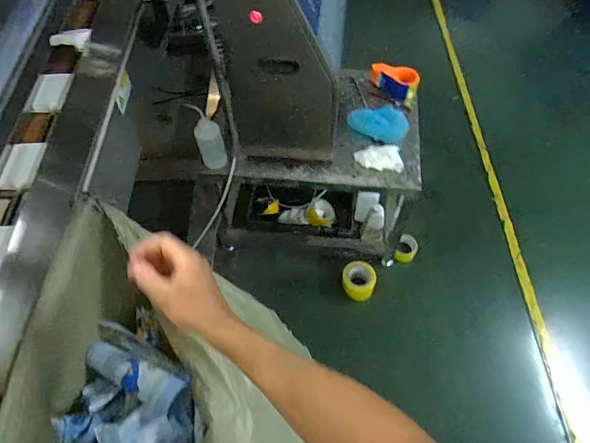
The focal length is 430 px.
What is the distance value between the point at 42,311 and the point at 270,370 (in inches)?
14.94

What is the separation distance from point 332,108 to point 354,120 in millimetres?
195

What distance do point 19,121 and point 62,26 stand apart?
344mm

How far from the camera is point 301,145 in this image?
1.235 meters

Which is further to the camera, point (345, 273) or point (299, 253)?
point (299, 253)

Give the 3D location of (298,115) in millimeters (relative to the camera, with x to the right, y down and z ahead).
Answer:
(7, -291, 1190)

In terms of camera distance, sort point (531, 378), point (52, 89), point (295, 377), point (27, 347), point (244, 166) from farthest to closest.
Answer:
point (531, 378) → point (244, 166) → point (52, 89) → point (27, 347) → point (295, 377)

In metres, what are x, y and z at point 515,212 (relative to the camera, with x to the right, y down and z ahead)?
(0.932, -0.038, 1.864)

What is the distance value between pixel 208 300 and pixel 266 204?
1192mm

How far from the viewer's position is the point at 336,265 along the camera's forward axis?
1.711 m

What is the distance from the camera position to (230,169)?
1.288m

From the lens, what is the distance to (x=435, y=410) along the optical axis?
5.356 ft

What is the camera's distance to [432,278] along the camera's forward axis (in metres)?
1.627

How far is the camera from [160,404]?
733 millimetres

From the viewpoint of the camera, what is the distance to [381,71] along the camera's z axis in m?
1.447

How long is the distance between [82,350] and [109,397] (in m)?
0.100

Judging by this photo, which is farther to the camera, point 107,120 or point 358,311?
point 358,311

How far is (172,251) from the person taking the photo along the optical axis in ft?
1.721

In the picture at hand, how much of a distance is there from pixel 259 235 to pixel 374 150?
0.646 metres

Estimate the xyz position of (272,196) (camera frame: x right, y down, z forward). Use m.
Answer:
(-0.087, -0.096, 1.664)

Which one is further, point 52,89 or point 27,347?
point 52,89

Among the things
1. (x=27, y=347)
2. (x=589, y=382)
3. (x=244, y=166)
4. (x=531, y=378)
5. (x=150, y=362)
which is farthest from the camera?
(x=589, y=382)

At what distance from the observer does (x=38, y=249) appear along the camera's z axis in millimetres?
765
